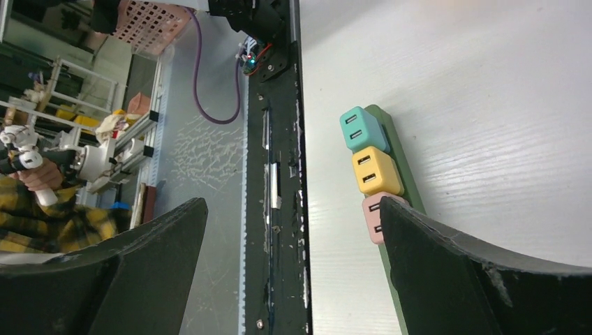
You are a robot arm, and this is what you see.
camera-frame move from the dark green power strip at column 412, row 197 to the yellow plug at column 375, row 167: 4.2cm left, 2.8cm up and 2.5cm back
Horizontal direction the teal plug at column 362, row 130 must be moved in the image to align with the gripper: left.
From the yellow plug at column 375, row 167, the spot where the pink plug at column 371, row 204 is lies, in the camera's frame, 0.5cm left, 3.1cm down and 0.7cm back.
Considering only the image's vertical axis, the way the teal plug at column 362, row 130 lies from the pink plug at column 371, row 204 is up.
